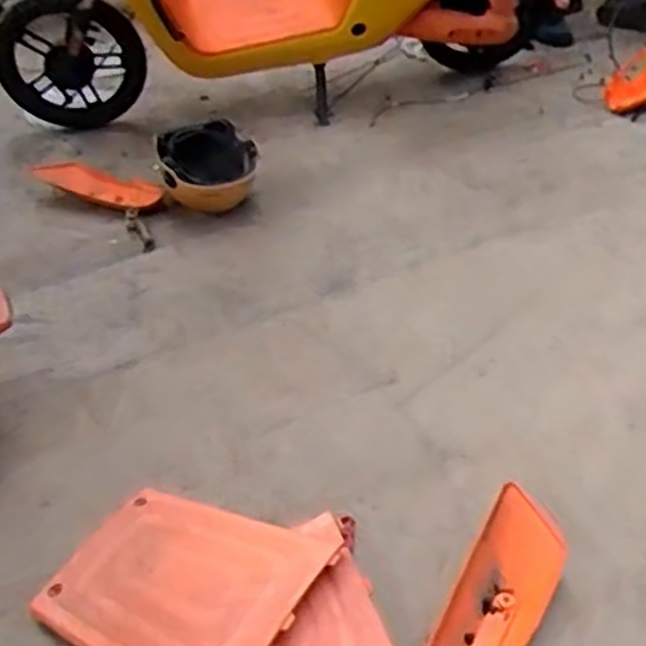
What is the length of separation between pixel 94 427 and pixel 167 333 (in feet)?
0.927

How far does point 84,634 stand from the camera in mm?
1027

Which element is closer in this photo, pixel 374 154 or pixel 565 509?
pixel 565 509

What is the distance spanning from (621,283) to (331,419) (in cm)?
65.9

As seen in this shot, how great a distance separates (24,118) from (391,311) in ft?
4.499

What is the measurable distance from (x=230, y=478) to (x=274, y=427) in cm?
11.5

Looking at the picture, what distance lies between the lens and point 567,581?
109.3cm

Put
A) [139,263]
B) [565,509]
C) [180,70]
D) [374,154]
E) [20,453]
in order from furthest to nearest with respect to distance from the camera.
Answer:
1. [180,70]
2. [374,154]
3. [139,263]
4. [20,453]
5. [565,509]

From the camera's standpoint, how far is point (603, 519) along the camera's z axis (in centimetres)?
115.4

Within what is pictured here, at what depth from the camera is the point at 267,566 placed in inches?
41.16

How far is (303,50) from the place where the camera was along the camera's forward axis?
221.9 centimetres

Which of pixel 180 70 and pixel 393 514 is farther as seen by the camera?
pixel 180 70

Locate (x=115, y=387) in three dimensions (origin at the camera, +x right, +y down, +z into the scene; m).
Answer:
(-0.349, 0.108, 1.354)

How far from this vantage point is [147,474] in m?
1.260

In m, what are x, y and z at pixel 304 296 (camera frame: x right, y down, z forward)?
(-0.036, -0.051, 1.581)

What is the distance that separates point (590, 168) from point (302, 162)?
2.294ft

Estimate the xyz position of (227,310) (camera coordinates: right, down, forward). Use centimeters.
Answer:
(-18.6, -2.5, 156.6)

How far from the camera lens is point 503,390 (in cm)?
136.5

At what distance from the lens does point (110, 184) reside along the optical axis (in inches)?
74.93

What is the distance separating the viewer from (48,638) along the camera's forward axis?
41.36 inches

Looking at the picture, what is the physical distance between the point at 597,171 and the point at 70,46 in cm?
136.0

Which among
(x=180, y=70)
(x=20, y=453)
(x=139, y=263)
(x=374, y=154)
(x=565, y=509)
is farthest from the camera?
(x=180, y=70)

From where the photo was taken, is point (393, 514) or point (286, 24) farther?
point (286, 24)
